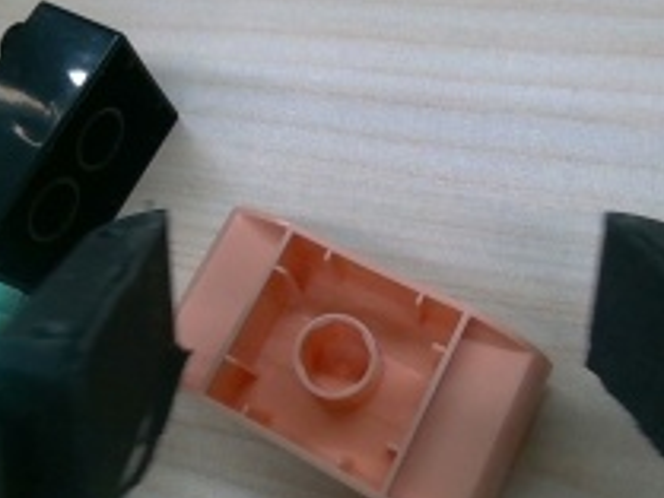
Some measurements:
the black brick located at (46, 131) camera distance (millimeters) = 115
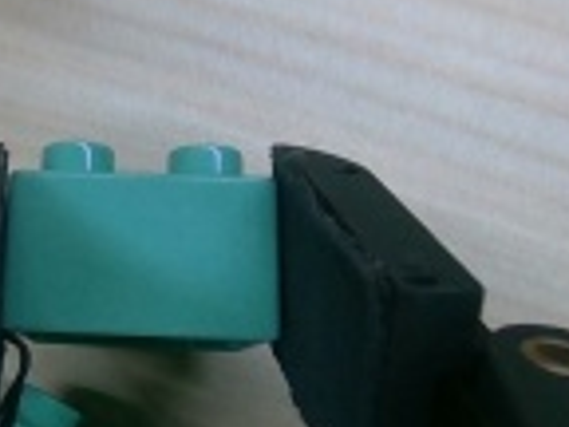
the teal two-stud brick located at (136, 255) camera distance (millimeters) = 94
